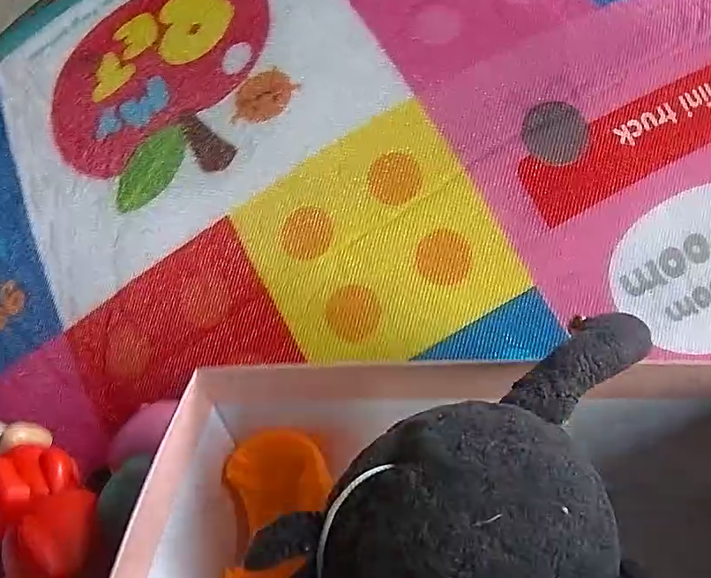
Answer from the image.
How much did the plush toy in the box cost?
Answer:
Can't tell from the photo
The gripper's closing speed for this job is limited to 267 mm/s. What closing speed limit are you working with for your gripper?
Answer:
267 mm/s
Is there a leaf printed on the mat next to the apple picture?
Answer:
Yes, a leaf is printed beside the apple.
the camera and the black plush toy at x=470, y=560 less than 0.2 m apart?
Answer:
Yes.
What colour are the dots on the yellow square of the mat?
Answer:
Orange
